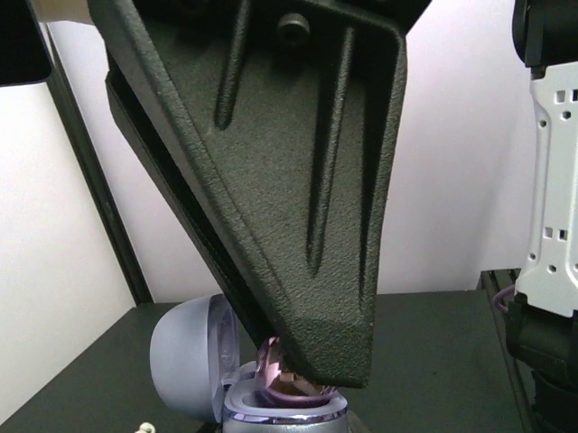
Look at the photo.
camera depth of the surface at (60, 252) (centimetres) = 74.2
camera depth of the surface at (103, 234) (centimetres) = 84.6
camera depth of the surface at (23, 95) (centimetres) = 70.9
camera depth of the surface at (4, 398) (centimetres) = 62.0
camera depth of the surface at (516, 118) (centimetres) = 57.6
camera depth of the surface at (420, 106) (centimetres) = 60.8
